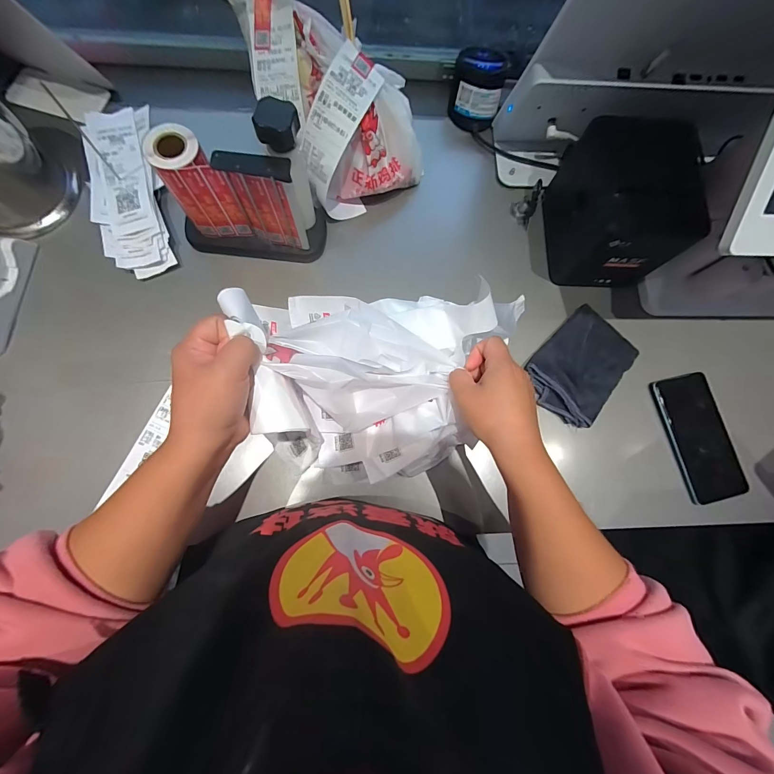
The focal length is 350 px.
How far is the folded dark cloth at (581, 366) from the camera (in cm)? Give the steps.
Edge pixels: (614, 327), (544, 409)
Actual span parallel to the image plane ≈ 14.0 cm
Span in the image = √((614 − 544)² + (409 − 327)²) = 108 px
Distance = focal length × actual span ÷ span in the image = 350 × 14.0 ÷ 108 = 45.4 cm
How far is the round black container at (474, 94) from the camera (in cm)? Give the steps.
Edge pixels: (485, 47), (467, 131)
Actual span parallel to the image plane ≈ 12.5 cm
Span in the image = √((485 − 467)² + (131 − 47)²) = 86 px
Distance = focal length × actual span ÷ span in the image = 350 × 12.5 ÷ 86 = 50.9 cm
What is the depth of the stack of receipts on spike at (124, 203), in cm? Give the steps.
Edge pixels: (111, 113), (142, 280)
Actual span parallel to the image plane ≈ 22.8 cm
Span in the image = √((142 − 111)² + (280 − 113)²) = 170 px
Distance = focal length × actual span ÷ span in the image = 350 × 22.8 ÷ 170 = 46.9 cm
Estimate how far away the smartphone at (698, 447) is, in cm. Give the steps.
Edge pixels: (675, 377), (723, 500)
Actual span parallel to the image plane ≈ 17.2 cm
Span in the image = √((723 − 675)² + (500 − 377)²) = 132 px
Distance = focal length × actual span ÷ span in the image = 350 × 17.2 ÷ 132 = 45.6 cm
